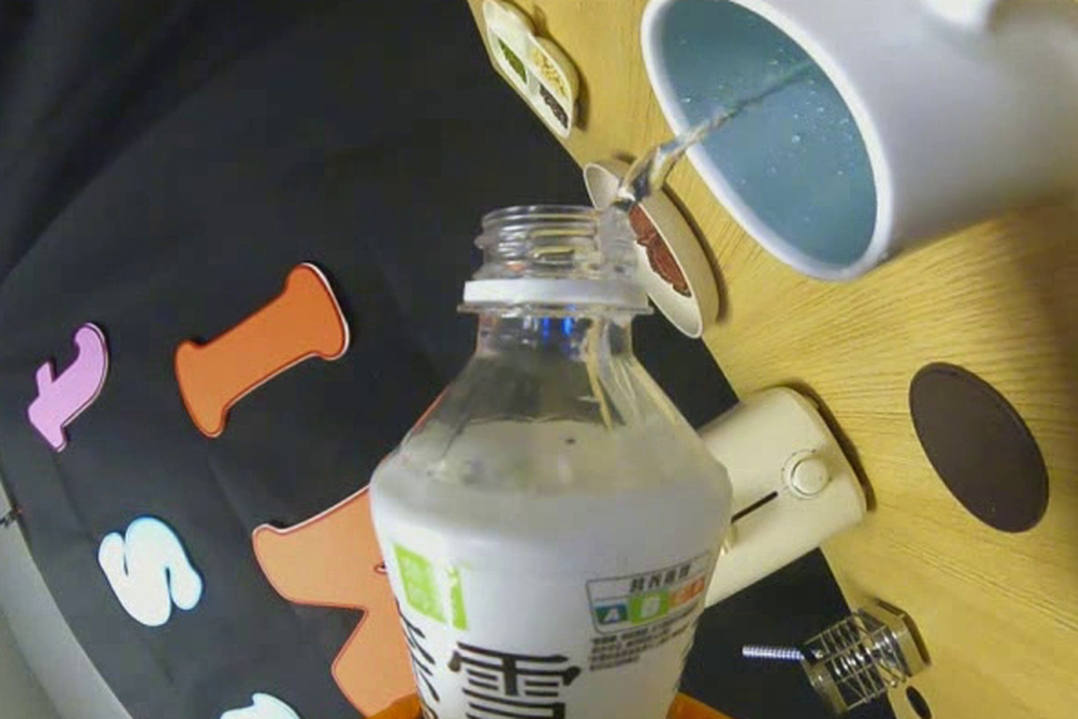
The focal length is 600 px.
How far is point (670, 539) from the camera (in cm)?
7.8
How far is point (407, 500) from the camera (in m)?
0.081
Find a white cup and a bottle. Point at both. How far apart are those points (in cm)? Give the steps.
White cup: pixel (922, 166), depth ≈ 6.7 cm
Bottle: pixel (549, 495), depth ≈ 7.7 cm
Difference in the image plane ≈ 7.9 cm
Depth difference = 7.7 - 6.7 = 1.0 cm
Total distance = √(difference in the image plane² + depth difference²) = √(7.9² + 1.0²) = 8.0 cm
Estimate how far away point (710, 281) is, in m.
0.431
